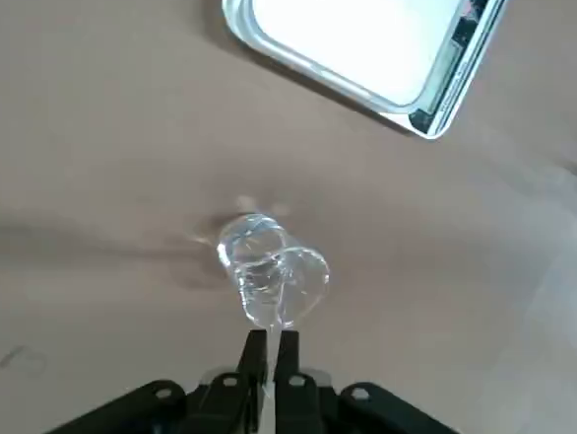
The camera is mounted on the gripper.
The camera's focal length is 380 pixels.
> Can you tell how far the spot at pixel (x=333, y=98) is from the camera? Answer in a sentence.
In this image, the depth of the spot at pixel (x=333, y=98) is roughly 0.287 metres.
> Can you tell how far the spot at pixel (x=357, y=369) is from the camera? Answer in a sentence.
In this image, the depth of the spot at pixel (x=357, y=369) is roughly 0.407 metres.
> Can you tell how far the spot at pixel (x=247, y=294) is from the camera? Answer in a sentence.
In this image, the depth of the spot at pixel (x=247, y=294) is roughly 0.287 metres.
> Can you tell how far the spot at pixel (x=389, y=6) is from the camera? Answer in a sentence.
In this image, the depth of the spot at pixel (x=389, y=6) is roughly 0.241 metres.
> Can you tell how far the spot at pixel (x=345, y=405) is from the camera? Answer in a sentence.
In this image, the depth of the spot at pixel (x=345, y=405) is roughly 0.101 metres.
> Can you tell how far the spot at pixel (x=96, y=361) is from the camera? Answer in a sentence.
In this image, the depth of the spot at pixel (x=96, y=361) is roughly 0.277 metres.
